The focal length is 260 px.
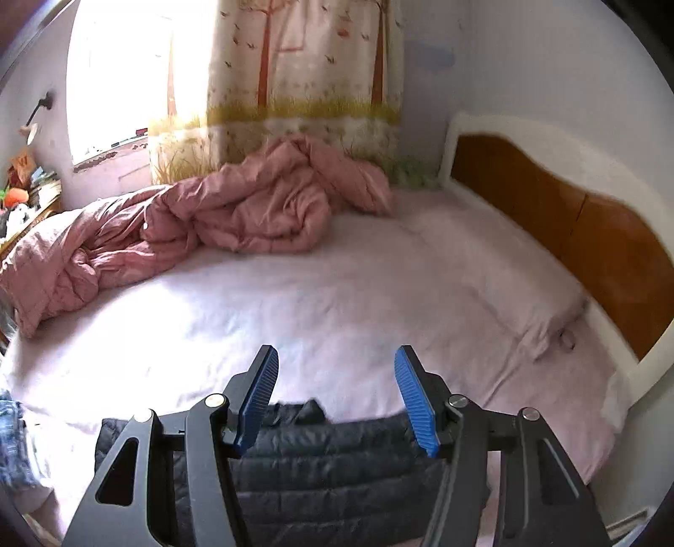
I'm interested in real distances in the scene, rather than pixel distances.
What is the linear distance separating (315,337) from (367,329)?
0.357 feet

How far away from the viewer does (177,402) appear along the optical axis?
0.371 m

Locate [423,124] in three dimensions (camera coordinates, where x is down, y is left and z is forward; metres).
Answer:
(-0.821, -0.454, 1.099)

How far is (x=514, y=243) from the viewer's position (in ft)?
2.257

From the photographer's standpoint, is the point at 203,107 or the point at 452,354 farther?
the point at 203,107

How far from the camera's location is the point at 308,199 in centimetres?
73.9

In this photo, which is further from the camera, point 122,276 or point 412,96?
point 412,96

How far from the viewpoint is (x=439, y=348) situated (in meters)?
0.497

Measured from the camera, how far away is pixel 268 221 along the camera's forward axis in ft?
2.287

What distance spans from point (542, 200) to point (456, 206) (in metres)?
0.362

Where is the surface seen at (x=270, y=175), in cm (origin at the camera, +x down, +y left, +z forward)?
(-33.7, 20.3, 74.1)

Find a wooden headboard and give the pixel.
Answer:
(568, 227)

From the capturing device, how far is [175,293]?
57.8 centimetres

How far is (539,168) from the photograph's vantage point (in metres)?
0.666

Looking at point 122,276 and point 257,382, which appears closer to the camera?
point 257,382

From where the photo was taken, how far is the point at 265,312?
0.561 metres

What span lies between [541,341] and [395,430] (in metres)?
0.413

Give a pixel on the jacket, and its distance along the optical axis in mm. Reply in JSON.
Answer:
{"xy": [328, 475], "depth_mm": 284}

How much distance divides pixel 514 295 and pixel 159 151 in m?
1.397
